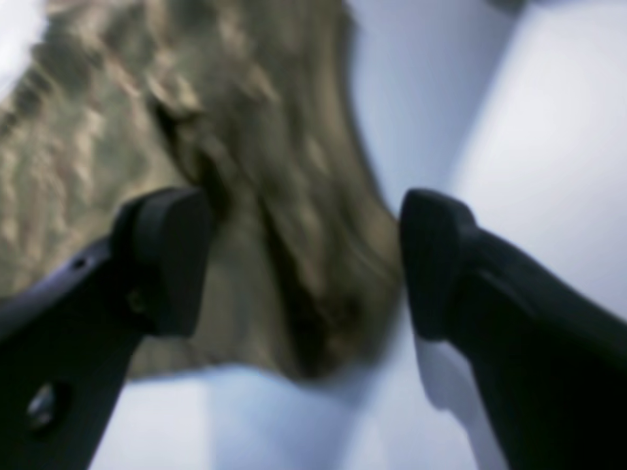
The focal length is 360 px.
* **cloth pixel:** (247, 196)
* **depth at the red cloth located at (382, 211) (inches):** No red cloth in this image
